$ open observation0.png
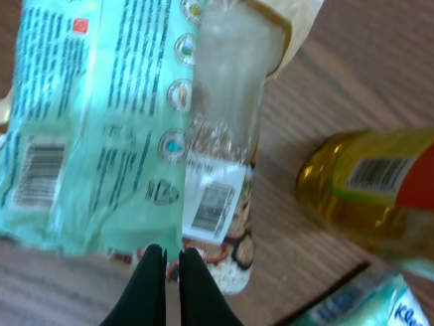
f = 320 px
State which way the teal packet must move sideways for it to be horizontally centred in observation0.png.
right
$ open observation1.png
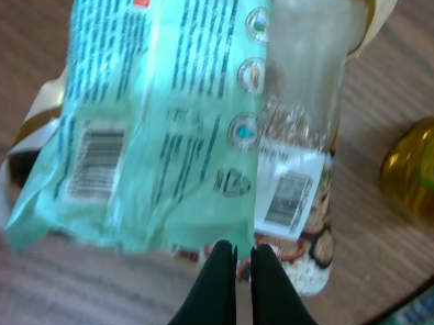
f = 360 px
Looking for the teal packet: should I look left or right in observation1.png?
left
